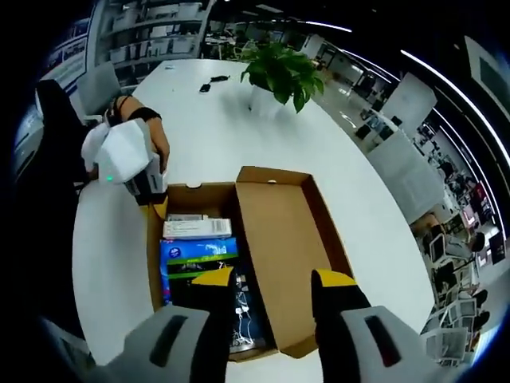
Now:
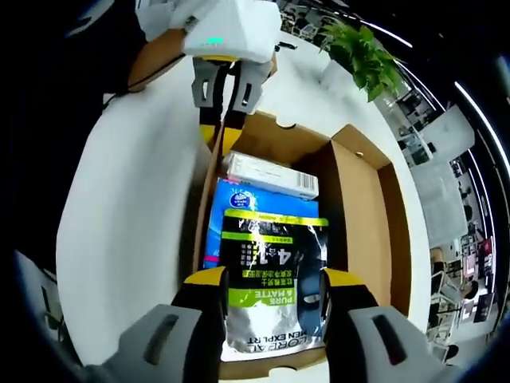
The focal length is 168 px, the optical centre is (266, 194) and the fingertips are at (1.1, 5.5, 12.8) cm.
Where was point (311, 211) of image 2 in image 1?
[226, 247]
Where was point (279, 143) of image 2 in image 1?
[200, 196]
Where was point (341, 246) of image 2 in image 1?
[251, 269]
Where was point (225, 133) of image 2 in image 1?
[155, 208]
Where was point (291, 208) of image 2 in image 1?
[211, 249]
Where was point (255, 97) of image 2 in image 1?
[159, 182]
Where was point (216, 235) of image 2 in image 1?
[165, 278]
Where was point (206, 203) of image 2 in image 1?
[155, 259]
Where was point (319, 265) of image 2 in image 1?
[240, 286]
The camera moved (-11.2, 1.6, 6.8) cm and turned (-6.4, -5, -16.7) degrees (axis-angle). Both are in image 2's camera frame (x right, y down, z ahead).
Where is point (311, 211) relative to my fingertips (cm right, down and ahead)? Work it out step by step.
Match in image 1: (226, 247)
Lens distortion: small
Without the rotation = (226, 247) rotated by (6.4, 5, 16.7) degrees = (232, 215)
Disparity in x = 232 − 311 = -79 px
Pixels from centre = 232 − 266 = -34 px
Depth = (focal length × move right − pixels from centre × move ahead) / disparity = (168 × (-11.2) − (-34) × 6.8) / (-79) = (-1881.6 − (-231.2)) / (-79) = -1650.4 / (-79) = 20.9 cm
Right of the camera = (x − centre x) × depth / focal length = (311 − 266) × 20.9 / 168 = 5.6 cm
Down from the camera = (y − centre y) × depth / focal length = (211 − 194) × 20.9 / 168 = 2.1 cm
Offset = (right, down, depth) − fingertips = (5.6, 2.1, 20.9) − (1.1, 5.5, 12.8) = (4.5, -3.4, 8.1) cm
If I closed now, would that point be between the fingertips? no
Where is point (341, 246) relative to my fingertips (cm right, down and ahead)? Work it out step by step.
Match in image 1: (251, 269)
Lens distortion: too large to triangulate
Estimated depth ≈ 17.4 cm
Right of the camera ≈ 8.6 cm
Down from the camera ≈ 5.9 cm
Offset = (right, down, depth) − fingertips = (8.6, 5.9, 17.4) − (1.1, 5.5, 12.8) = (7.5, 0.4, 4.6) cm
If I closed now, would that point be between the fingertips? no
